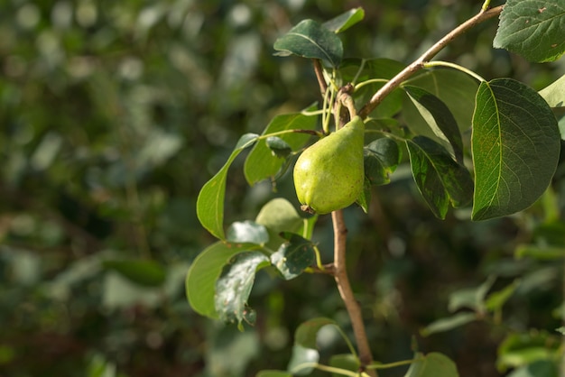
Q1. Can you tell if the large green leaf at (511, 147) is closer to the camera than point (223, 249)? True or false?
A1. true

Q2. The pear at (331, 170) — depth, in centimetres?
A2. 75.0 cm

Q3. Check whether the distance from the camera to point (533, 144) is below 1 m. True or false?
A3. true

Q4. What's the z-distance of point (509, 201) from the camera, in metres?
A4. 0.760 m

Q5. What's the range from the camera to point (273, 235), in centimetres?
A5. 94.2 cm

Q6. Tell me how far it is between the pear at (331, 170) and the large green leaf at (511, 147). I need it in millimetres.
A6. 126 mm

